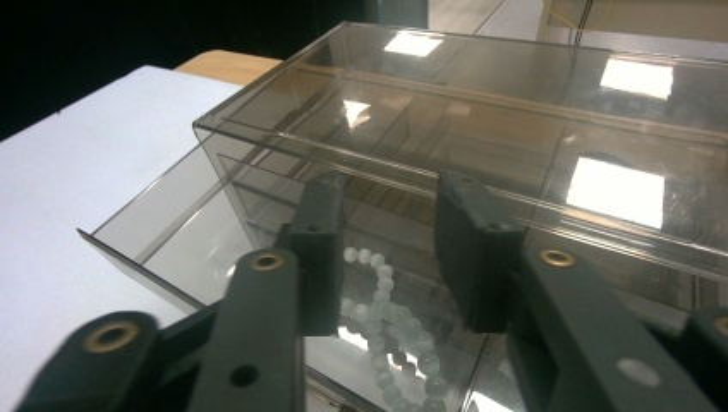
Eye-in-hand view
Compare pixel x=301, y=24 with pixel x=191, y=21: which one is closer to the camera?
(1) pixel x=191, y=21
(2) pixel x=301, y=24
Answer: 1
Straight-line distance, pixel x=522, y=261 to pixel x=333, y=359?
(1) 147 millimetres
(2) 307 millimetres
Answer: 1
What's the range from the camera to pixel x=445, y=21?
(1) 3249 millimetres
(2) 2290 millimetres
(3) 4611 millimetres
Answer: 2
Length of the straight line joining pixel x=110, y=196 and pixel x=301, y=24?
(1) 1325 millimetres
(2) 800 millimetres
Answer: 1
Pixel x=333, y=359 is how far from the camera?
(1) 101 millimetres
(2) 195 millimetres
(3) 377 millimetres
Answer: 2
